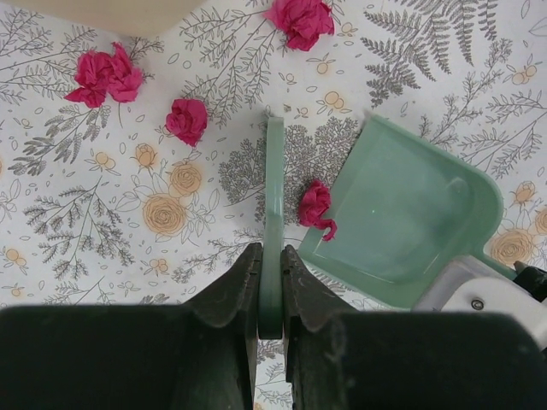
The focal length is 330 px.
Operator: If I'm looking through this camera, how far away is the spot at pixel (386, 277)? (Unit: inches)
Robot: The spot at pixel (386, 277) sits 12.6 inches from the camera.
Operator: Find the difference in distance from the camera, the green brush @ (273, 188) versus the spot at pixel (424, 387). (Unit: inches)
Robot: Compared with the spot at pixel (424, 387), the green brush @ (273, 188) is farther from the lens by 5.1 inches.
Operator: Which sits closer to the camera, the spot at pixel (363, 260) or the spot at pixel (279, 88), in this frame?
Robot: Between the spot at pixel (363, 260) and the spot at pixel (279, 88), the lens is nearest to the spot at pixel (279, 88).
